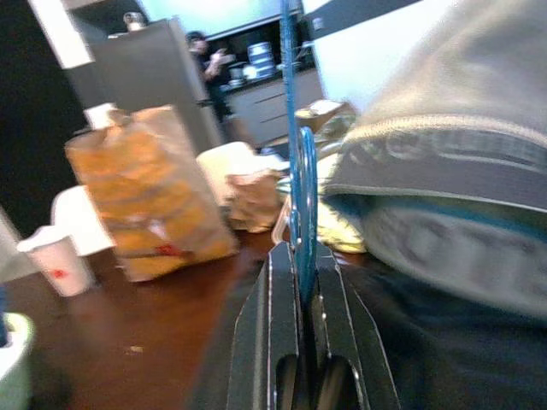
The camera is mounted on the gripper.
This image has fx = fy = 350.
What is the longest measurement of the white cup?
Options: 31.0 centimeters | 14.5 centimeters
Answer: 14.5 centimeters
